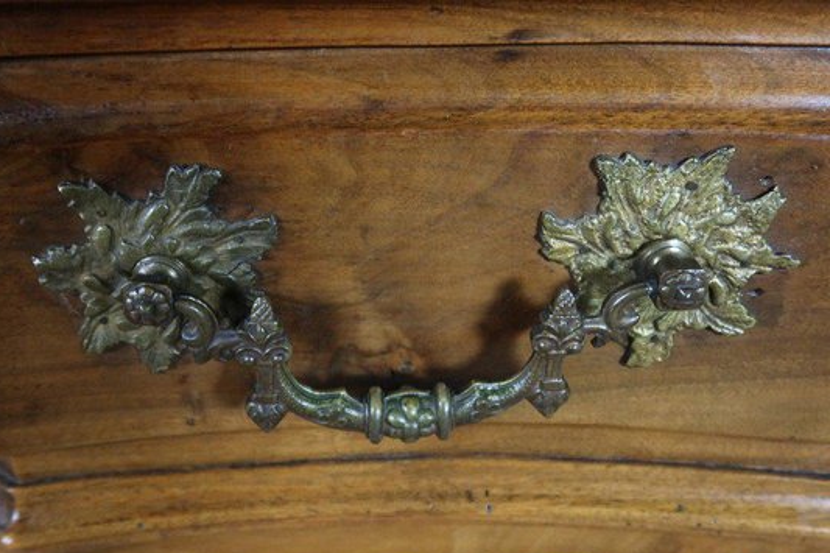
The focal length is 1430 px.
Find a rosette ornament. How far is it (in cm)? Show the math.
Position in the image: (670, 228)
Edge pixels: (542, 243), (798, 262)
Span in the image = √((798 - 542)² + (262 - 243)²) = 257 px
Physical span ≈ 5.6 cm
Distance from the camera = focal length · physical span / span in the image = 1430 · 5.6 / 257 = 31.2 cm
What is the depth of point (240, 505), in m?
0.374
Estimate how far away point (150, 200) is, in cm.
30.4
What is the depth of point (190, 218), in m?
0.308
